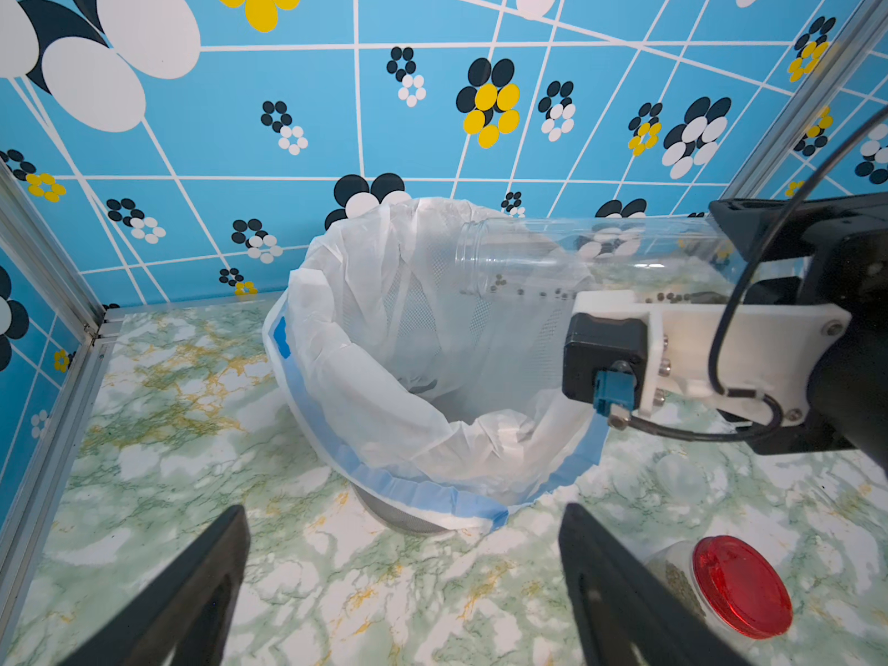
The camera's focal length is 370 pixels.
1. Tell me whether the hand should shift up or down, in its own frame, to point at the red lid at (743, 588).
You'd move down.
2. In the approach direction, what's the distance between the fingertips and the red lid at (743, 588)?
About 11 cm, forward only.
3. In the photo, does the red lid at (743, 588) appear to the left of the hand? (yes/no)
no
